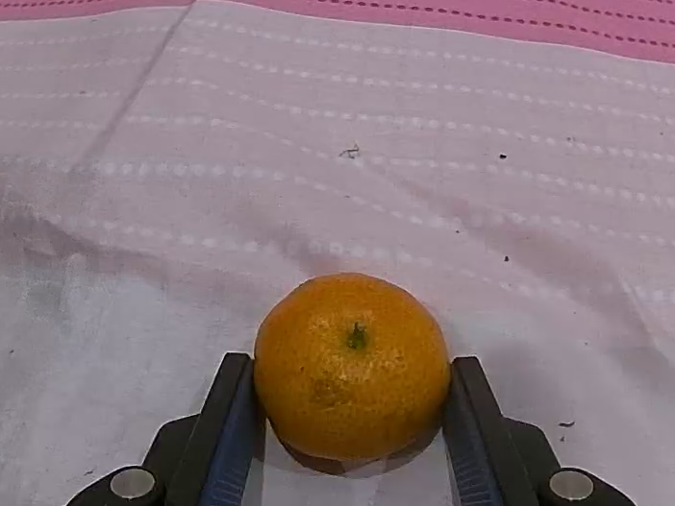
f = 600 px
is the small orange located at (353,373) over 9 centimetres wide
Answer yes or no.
No
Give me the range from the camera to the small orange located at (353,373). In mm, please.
100
